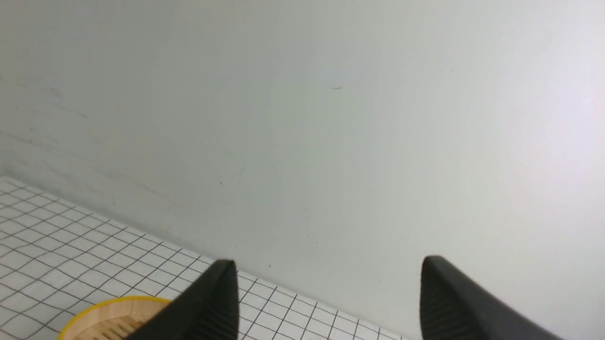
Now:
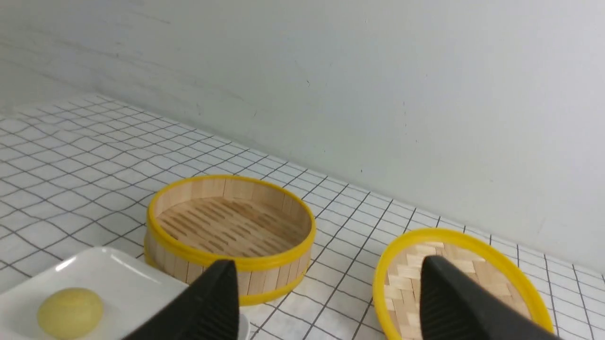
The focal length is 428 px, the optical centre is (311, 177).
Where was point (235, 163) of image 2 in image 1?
[147, 262]
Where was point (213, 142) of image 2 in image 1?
[127, 236]
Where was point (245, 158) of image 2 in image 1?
[158, 255]
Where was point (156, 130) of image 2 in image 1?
[69, 224]
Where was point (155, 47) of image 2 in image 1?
[70, 141]
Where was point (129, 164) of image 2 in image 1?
[38, 275]
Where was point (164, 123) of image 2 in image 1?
[78, 215]
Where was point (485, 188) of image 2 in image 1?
[374, 286]
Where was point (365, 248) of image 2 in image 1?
out of view
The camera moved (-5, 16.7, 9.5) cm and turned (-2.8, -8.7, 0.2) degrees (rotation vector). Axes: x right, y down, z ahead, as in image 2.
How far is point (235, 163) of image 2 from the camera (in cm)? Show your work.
In image 1: (147, 262)
Lens distortion: small
Corrected for the turn = (147, 262) rotated by (2.8, 8.7, -0.2) degrees = (219, 238)
Disparity in y = 238 - 163 = 75 px
Pixels from centre = 238 - 177 = 61 px
Depth = (focal length · move down - pixels from centre · move ahead) / disparity = (428 · 16.7 - 61 · 9.5) / 75 = (7147.6 - 579.5) / 75 = 6568.1 / 75 = 87.6 cm
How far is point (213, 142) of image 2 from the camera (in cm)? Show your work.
In image 1: (127, 236)
Lens distortion: small
Corrected for the turn = (127, 236) rotated by (2.8, 8.7, -0.2) degrees = (201, 213)
Disparity in y = 213 - 142 = 71 px
Pixels from centre = 213 - 177 = 36 px
Depth = (focal length · move down - pixels from centre · move ahead) / disparity = (428 · 16.7 - 36 · 9.5) / 71 = (7147.6 - 342) / 71 = 6805.6 / 71 = 95.9 cm
